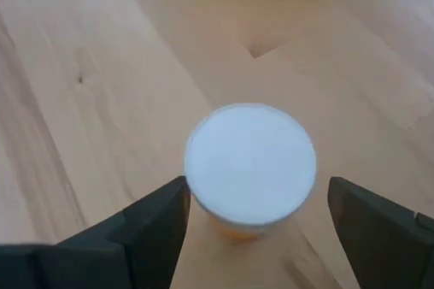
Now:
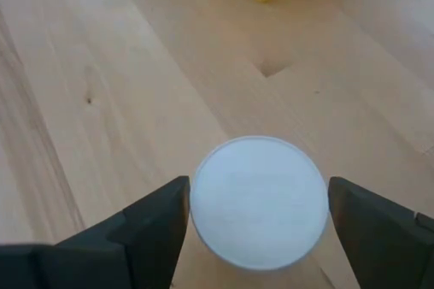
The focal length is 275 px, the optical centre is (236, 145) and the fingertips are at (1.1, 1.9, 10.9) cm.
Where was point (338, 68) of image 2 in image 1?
[325, 50]
